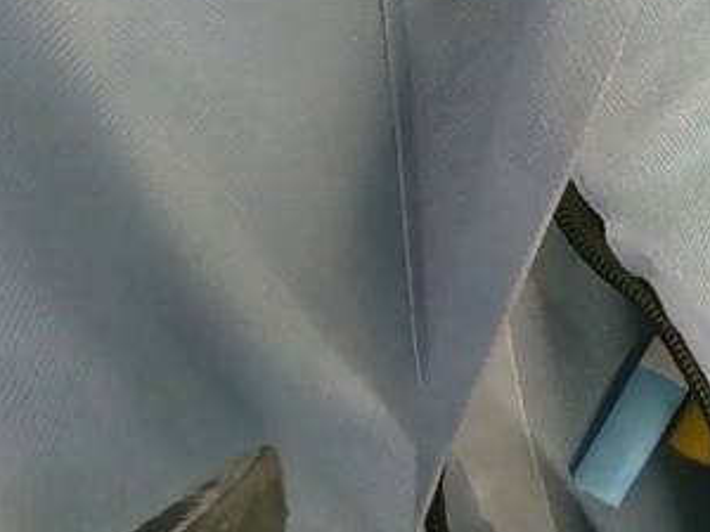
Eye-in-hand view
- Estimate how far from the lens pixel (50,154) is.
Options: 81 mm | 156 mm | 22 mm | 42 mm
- 156 mm
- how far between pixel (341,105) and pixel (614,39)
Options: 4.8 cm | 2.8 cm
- 4.8 cm
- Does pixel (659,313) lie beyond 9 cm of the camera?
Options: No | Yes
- Yes
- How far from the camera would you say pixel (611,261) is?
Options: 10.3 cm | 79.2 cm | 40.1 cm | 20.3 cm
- 20.3 cm
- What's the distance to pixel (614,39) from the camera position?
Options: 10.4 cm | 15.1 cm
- 15.1 cm
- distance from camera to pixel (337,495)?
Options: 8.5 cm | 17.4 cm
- 17.4 cm
